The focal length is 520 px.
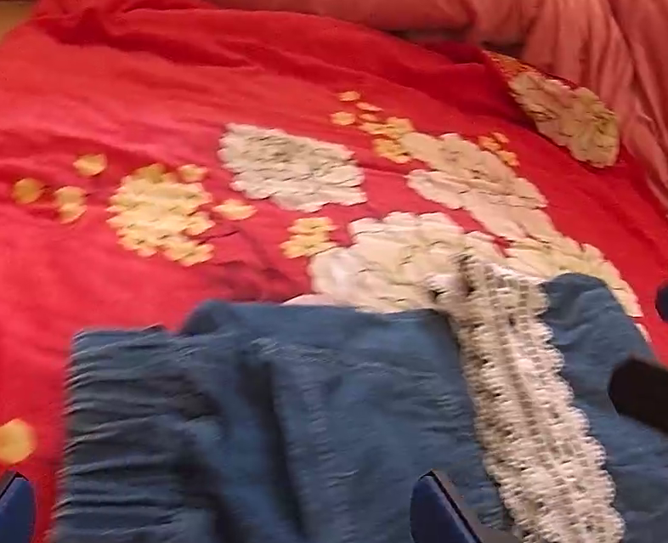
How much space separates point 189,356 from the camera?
155mm

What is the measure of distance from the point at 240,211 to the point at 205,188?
0.030 meters

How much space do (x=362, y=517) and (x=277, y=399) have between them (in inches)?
1.96

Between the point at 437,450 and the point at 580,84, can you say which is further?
the point at 580,84

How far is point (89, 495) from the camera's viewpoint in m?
0.117

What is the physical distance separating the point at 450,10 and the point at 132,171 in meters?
0.486

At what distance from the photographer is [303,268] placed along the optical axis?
30.0 cm

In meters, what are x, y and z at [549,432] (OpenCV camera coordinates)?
(0.108, 0.072, 0.231)

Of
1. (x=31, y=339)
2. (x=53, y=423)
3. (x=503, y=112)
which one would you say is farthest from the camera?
(x=503, y=112)

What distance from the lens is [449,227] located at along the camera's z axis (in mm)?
392

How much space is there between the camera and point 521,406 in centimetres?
23.9

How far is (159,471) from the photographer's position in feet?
0.420

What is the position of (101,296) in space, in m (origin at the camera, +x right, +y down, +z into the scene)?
(-0.110, 0.010, 0.232)

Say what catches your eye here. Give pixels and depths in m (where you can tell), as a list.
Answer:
- white lace strip (543, 448)
- blue pants (305, 473): 0.155 m
- red floral blanket (50, 278): 0.225 m

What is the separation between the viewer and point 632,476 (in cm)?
24.1

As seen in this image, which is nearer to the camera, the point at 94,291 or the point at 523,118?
the point at 94,291

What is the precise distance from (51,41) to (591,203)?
23.74 inches

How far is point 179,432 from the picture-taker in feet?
0.447
